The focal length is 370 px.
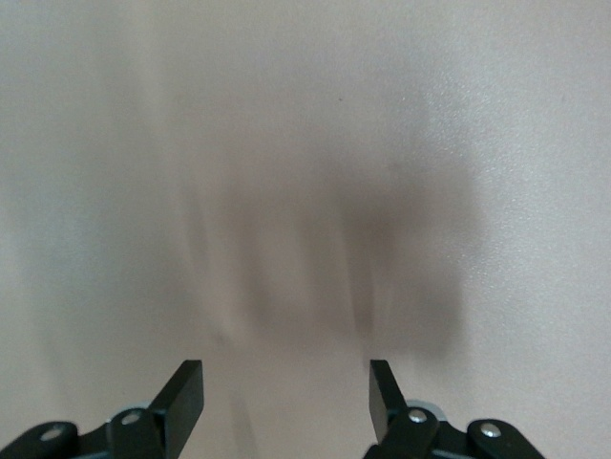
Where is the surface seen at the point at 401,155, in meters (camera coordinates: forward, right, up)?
(0.151, 0.038, 0.032)

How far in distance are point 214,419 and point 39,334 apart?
122 millimetres

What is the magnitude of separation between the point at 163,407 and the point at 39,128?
164 millimetres

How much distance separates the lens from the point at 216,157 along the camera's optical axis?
0.562ft

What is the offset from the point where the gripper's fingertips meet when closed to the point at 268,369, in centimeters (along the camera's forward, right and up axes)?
(2.4, -1.0, -0.7)

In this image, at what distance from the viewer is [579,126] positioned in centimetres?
13.3

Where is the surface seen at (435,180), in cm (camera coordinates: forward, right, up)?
(15.0, 5.2, 2.2)

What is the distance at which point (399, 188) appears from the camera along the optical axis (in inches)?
6.05

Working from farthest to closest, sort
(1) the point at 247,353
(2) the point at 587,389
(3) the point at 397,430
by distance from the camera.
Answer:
1. (1) the point at 247,353
2. (2) the point at 587,389
3. (3) the point at 397,430

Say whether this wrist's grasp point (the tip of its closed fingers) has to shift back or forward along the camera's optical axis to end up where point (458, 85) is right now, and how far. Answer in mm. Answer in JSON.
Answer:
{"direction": "back", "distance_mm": 24}

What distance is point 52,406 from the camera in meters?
0.24

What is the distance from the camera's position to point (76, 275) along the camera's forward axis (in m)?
0.21

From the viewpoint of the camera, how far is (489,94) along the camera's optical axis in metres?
0.14

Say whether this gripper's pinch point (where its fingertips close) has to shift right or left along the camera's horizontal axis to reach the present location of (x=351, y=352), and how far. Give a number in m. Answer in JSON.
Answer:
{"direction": "right", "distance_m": 0.031}

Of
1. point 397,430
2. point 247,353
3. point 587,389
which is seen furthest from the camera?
point 247,353

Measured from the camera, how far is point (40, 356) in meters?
0.23

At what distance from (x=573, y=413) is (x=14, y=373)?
31.4cm

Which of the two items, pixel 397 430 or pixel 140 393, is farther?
pixel 140 393

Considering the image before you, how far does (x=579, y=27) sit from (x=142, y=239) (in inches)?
8.05

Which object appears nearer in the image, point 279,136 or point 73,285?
point 279,136

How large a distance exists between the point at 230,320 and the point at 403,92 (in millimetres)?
133

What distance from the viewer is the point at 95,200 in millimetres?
193

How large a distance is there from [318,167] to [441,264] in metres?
0.07

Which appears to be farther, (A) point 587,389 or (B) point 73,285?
(B) point 73,285

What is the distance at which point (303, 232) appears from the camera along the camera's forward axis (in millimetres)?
169

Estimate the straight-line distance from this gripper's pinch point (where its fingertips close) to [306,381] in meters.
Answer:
0.03

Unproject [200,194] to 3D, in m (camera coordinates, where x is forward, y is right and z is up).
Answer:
(0.177, -0.052, 0.019)
